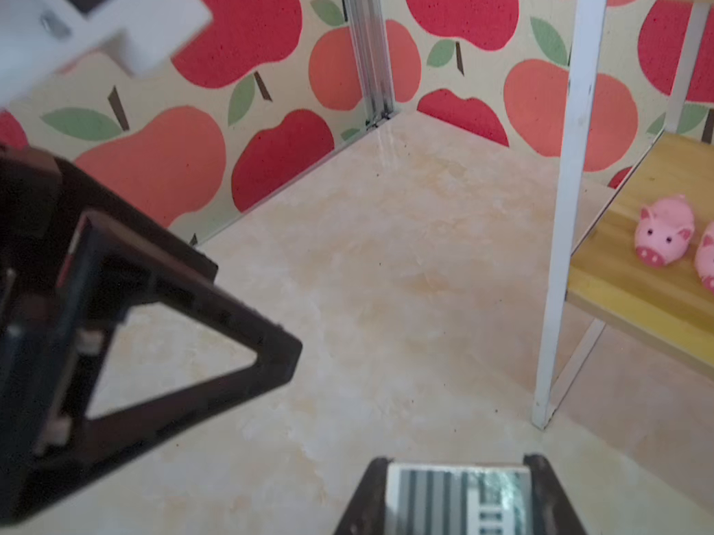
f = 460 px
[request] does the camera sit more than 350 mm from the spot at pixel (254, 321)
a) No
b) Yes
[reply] a
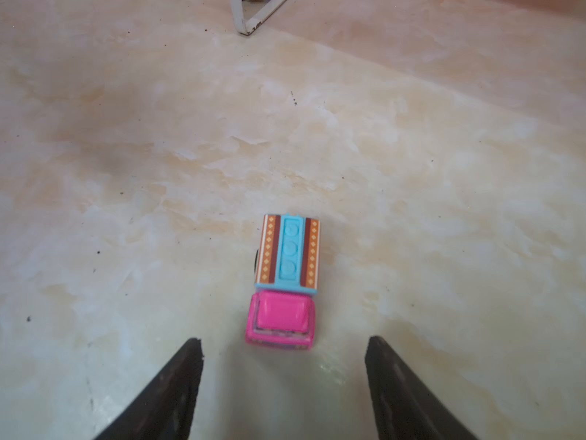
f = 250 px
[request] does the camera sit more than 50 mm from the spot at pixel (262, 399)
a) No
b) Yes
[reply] b
